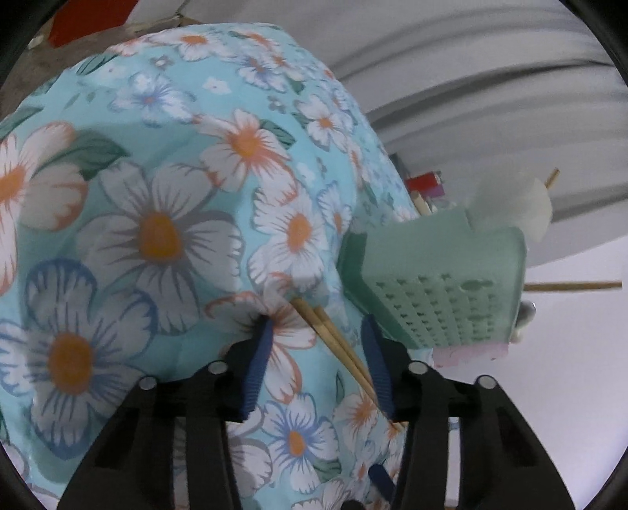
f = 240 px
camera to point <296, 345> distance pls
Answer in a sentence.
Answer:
The picture puts point <296, 345> at a depth of 12.6 cm.
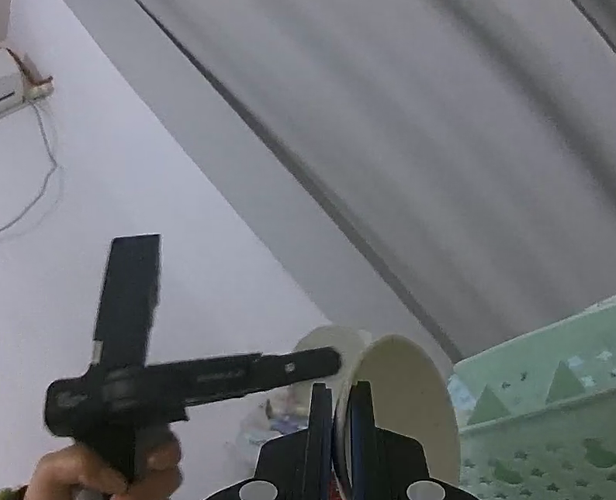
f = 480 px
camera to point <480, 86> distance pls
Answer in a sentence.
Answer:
The picture puts point <480, 86> at a depth of 111.1 cm.
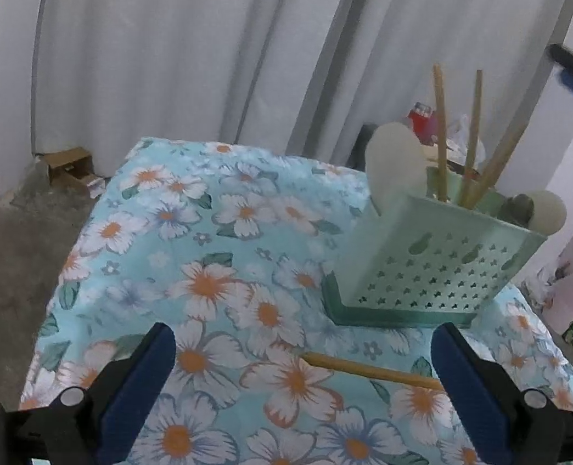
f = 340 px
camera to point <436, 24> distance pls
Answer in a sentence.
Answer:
The picture puts point <436, 24> at a depth of 103.0 cm.
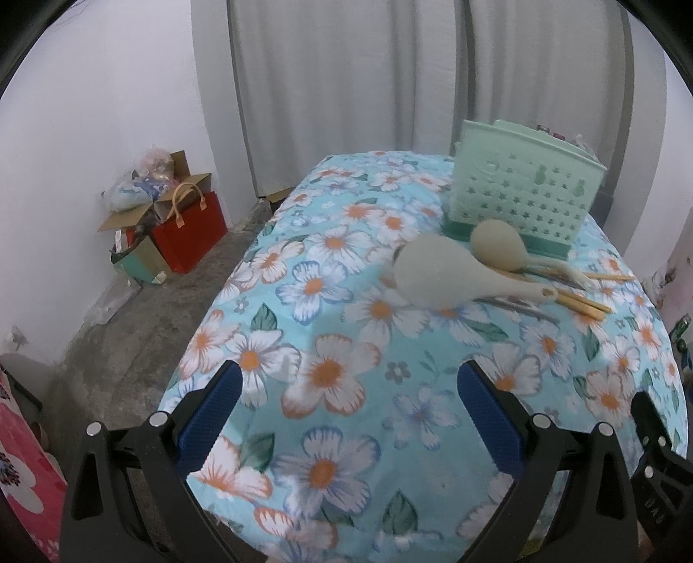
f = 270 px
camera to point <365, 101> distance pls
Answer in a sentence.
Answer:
The picture puts point <365, 101> at a depth of 101.6 cm.
